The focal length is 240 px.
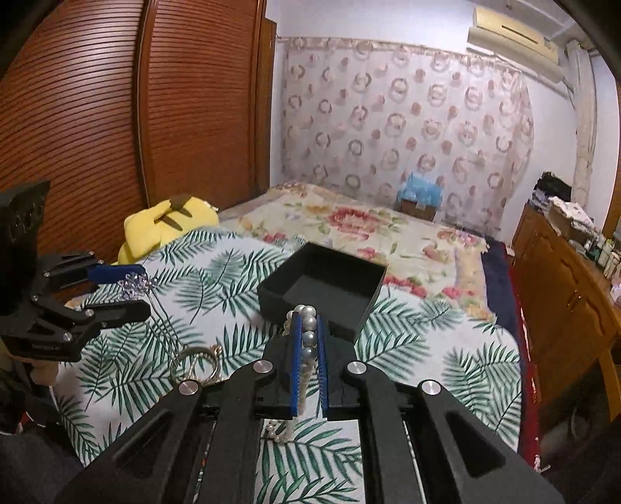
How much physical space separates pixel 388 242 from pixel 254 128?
1.004m

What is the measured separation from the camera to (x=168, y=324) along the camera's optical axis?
28.8cm

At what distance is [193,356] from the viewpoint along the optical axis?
0.833ft

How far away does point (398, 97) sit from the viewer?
1537mm

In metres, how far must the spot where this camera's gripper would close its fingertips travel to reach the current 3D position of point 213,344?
0.196

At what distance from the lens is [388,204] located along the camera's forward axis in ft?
6.770

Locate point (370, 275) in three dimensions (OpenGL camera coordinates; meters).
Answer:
(0.088, -0.019, -0.336)

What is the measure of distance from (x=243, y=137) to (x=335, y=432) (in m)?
1.399

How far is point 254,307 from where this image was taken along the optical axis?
330 mm

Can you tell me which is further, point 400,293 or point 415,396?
point 400,293

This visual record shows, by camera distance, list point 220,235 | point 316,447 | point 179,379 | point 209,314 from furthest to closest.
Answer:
1. point 220,235
2. point 209,314
3. point 179,379
4. point 316,447

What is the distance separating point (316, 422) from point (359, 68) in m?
2.286

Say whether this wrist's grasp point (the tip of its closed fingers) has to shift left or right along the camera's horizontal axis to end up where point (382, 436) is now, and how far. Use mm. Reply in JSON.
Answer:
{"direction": "right", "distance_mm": 18}

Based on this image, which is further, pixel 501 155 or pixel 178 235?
pixel 501 155

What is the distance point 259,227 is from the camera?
1060 millimetres

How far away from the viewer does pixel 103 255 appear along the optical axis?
2.273 feet

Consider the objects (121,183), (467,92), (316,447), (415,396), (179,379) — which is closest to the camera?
(415,396)

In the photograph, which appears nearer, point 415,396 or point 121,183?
point 415,396

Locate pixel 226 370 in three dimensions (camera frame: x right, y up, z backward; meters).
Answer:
(-0.096, -0.125, -0.244)

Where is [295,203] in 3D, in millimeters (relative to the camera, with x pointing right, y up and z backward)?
(-80, 328, -1322)

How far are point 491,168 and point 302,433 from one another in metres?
2.155

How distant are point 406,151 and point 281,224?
4.523 ft

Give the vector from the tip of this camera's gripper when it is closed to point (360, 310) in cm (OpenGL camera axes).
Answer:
(7.0, -3.1, -19.4)

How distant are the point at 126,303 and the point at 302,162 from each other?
2.328 metres

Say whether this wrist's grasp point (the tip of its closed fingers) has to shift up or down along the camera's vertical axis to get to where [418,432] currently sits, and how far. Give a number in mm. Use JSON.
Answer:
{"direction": "down", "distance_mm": 17}

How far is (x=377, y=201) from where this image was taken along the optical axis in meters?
2.095

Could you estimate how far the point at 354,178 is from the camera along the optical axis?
2087 millimetres
